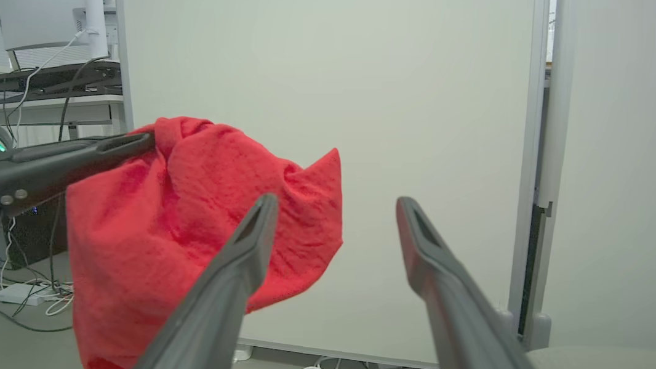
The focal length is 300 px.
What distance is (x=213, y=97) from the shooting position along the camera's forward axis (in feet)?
2.459

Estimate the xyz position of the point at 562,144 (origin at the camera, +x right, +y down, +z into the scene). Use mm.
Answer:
(473, -81, 580)

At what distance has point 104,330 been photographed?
14.0cm

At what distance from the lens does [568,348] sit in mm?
408

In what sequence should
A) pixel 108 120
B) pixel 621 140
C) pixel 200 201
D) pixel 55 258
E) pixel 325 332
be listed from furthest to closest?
pixel 55 258, pixel 108 120, pixel 325 332, pixel 621 140, pixel 200 201

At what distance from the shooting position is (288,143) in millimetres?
723

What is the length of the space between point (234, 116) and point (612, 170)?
82.9cm

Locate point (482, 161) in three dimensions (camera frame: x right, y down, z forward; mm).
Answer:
(327, -48, 626)

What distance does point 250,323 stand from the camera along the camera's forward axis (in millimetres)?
833

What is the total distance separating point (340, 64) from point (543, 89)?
16.52 inches

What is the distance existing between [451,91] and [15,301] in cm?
172.7

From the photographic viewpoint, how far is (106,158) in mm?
166

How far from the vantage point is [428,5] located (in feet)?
1.969

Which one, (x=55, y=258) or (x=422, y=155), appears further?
(x=55, y=258)

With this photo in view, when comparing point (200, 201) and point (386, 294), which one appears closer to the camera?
point (200, 201)

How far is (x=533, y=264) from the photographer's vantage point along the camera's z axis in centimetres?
64.3

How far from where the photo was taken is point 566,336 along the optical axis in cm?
63.9

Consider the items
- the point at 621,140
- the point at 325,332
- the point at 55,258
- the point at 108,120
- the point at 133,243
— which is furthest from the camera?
the point at 55,258

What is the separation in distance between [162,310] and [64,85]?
1.300 metres

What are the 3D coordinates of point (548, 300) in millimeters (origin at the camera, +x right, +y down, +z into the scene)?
(494, 260, 637)

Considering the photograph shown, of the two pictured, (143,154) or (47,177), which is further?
(143,154)

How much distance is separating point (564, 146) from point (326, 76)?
0.518 meters

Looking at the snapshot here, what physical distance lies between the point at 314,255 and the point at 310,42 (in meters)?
0.617
